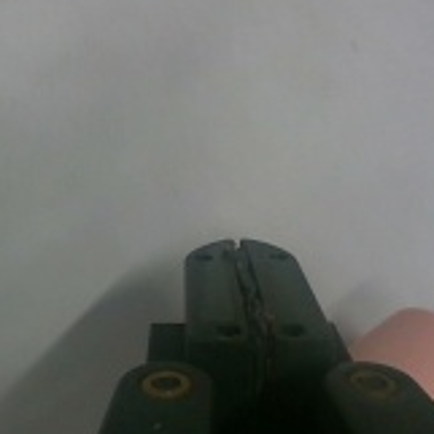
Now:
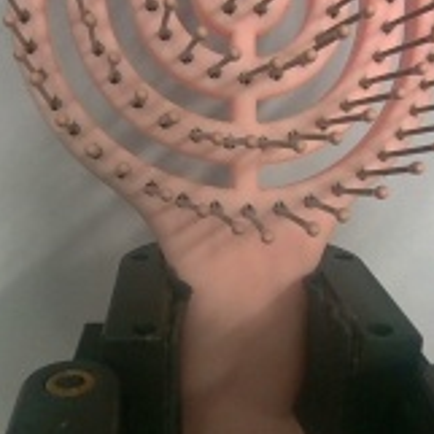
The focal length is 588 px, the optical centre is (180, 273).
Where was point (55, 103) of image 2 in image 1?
moved
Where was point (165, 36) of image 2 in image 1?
out of view
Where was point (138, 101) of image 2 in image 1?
out of view
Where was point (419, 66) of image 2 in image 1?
out of view
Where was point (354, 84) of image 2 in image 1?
out of view
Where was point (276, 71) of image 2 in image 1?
out of view
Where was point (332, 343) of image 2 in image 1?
on the gripper
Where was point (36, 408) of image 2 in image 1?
on the gripper
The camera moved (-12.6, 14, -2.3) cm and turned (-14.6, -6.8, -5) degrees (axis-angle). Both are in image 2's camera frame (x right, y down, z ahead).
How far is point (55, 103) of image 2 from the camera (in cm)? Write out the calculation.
Same point in image 1: it moved, so can't triangulate
Estimated depth ≈ 8.1 cm
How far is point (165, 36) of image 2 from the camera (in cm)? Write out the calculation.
Same point in image 1: out of view, so can't triangulate
Estimated depth ≈ 8.1 cm
